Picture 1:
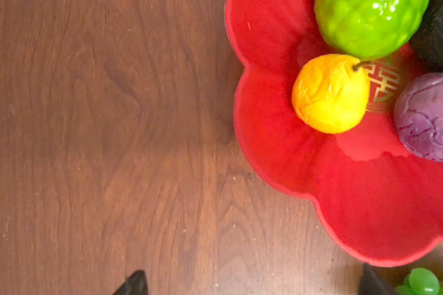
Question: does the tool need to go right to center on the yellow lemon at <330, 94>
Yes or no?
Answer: Yes

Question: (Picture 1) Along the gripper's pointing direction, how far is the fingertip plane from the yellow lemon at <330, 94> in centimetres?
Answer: 10.5 cm

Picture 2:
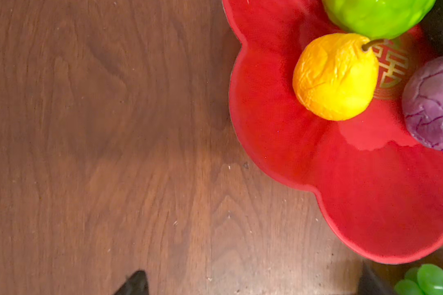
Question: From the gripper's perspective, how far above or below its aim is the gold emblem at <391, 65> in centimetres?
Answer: 2.8 cm up

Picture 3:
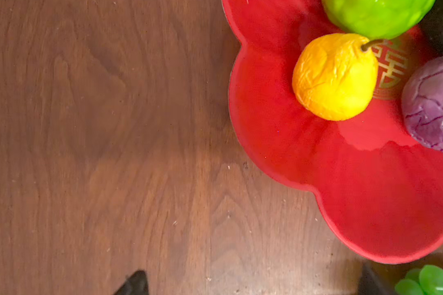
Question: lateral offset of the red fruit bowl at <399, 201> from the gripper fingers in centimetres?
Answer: 9.4 cm right

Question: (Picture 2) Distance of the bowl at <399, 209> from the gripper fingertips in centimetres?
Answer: 12.0 cm

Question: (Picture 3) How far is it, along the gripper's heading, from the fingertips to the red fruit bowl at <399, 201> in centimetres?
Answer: 7.4 cm

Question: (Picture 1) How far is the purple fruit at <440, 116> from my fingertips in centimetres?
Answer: 16.0 cm

